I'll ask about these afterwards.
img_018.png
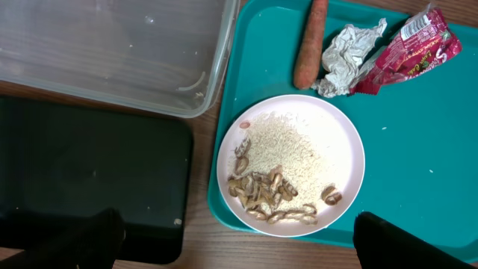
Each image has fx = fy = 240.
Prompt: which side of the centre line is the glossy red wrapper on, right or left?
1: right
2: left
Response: 1

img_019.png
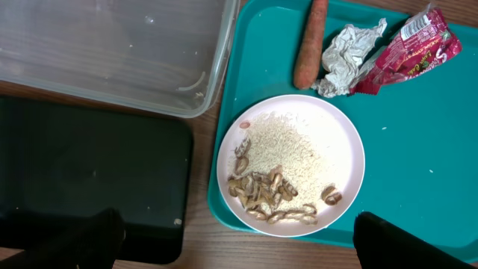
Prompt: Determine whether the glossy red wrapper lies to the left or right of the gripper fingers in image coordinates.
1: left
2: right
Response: 2

